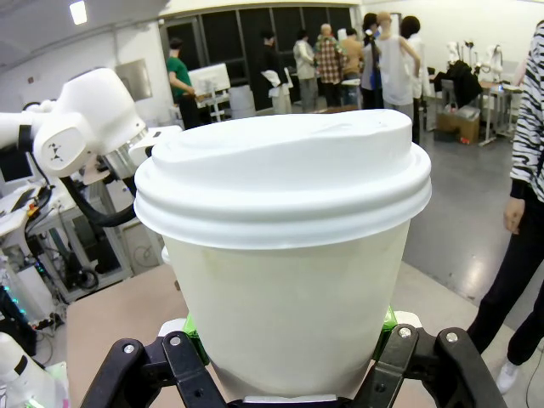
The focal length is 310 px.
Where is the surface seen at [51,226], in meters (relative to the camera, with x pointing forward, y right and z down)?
(1.676, -1.457, 0.105)

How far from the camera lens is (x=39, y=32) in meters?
3.72

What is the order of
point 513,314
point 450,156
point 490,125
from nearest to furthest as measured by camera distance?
point 513,314
point 450,156
point 490,125

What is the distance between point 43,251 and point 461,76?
4782mm

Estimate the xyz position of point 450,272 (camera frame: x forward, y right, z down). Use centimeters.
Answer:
(177.3, 116.3, 40.5)

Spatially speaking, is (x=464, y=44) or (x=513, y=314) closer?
(x=513, y=314)

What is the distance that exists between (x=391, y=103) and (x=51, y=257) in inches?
128.91

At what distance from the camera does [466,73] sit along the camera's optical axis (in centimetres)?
322.8

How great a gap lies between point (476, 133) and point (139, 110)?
5919 mm

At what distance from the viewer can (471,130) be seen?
3589mm

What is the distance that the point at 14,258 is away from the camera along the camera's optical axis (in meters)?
1.67

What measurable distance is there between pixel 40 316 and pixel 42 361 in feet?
1.46

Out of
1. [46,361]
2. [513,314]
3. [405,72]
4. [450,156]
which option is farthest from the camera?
[450,156]

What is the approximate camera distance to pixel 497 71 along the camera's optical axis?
11.031ft

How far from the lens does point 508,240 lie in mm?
1869

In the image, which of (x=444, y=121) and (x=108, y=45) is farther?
(x=108, y=45)

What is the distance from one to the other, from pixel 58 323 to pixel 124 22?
208.44 inches

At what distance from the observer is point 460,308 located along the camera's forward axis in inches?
54.82

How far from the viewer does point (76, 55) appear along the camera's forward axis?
14.643 ft

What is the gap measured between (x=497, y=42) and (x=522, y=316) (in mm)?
4432

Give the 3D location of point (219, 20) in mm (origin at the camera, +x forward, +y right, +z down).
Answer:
(5527, -1093, -3931)

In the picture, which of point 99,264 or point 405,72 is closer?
point 99,264

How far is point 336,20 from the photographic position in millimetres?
6555
